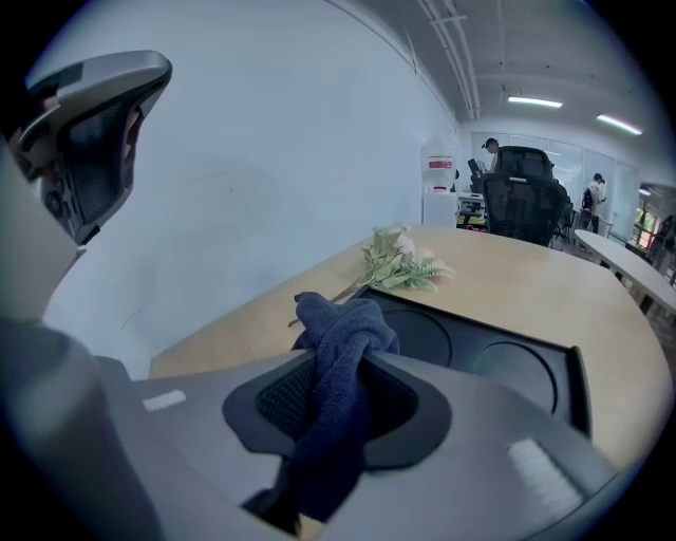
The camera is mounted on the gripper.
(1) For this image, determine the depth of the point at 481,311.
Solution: Around 8.3in
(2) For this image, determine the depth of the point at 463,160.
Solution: Around 117.8in
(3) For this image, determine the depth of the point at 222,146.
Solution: Around 11.5in
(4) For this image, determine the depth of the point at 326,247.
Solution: Around 24.6in
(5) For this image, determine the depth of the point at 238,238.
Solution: Around 15.4in
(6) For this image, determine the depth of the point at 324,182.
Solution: Around 21.5in
